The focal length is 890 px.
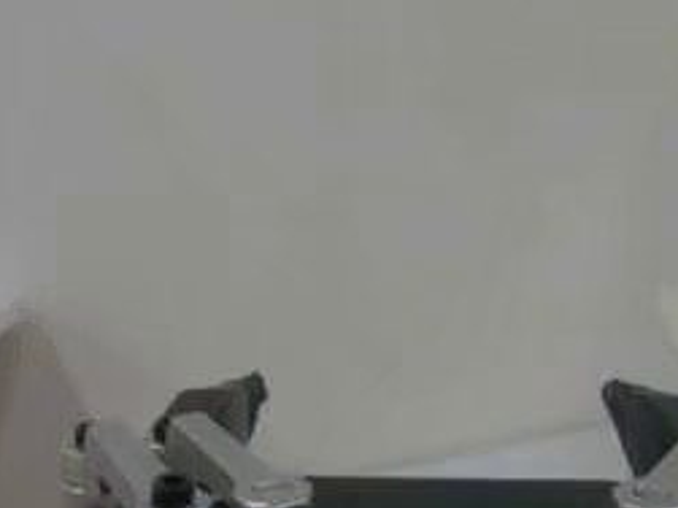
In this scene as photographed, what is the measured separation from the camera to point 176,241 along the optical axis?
2.289 ft

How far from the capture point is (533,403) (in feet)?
2.302

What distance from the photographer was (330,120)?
2.172 feet

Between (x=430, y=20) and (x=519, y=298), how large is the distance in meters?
0.221

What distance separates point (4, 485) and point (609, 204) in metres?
0.538

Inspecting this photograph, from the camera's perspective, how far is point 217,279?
70.2cm

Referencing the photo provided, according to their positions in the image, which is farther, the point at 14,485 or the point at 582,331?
the point at 14,485

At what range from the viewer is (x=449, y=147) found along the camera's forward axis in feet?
2.155

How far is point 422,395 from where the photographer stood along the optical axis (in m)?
0.709

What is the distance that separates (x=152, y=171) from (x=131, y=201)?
0.029 meters

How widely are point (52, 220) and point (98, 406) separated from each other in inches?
6.09

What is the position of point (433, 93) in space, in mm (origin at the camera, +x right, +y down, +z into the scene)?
(71, -119, 648)

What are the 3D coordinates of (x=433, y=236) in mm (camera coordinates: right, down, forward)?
(73, -14, 676)

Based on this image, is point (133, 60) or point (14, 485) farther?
point (14, 485)

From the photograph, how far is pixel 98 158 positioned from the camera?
27.10 inches

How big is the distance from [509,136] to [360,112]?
0.112 metres

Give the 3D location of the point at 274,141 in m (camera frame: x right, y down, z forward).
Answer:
(-0.047, -0.085, 0.670)

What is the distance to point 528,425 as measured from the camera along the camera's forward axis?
0.707 m

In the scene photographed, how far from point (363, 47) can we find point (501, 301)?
0.720 ft

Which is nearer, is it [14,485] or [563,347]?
[563,347]

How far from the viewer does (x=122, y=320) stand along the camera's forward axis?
0.718 metres
